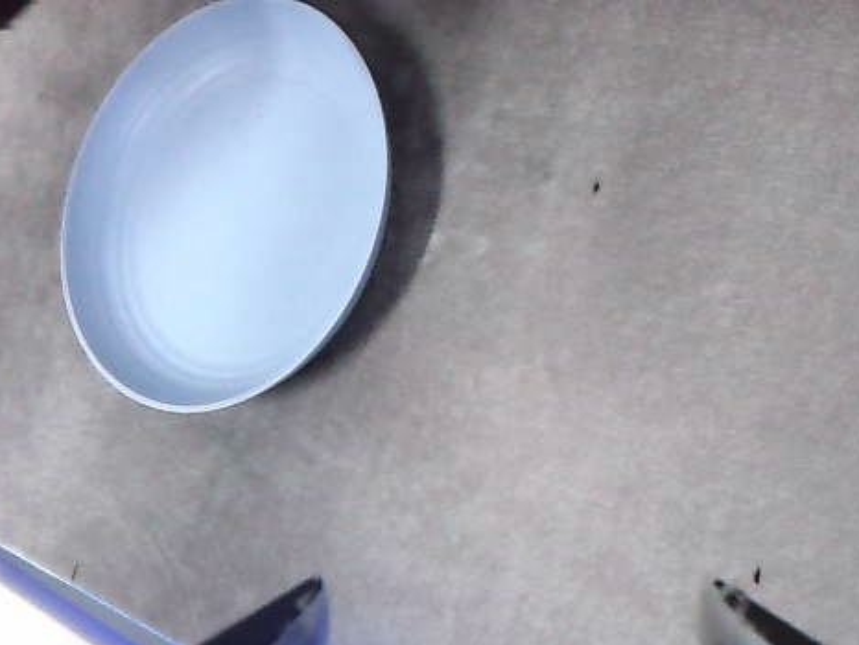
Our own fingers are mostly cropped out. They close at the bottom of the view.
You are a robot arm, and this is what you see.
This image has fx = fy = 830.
Along the gripper's forward direction, how far do the fingertips have left to the blue plate located at [229, 205]? -> 32.4 cm
Teleop question: on the wrist feed, do I drive up or down to aim at the blue plate located at [229, 205]? -> Up
What's the sideways correction so the jaws line up with the blue plate located at [229, 205]? -> 14.9 cm to the left
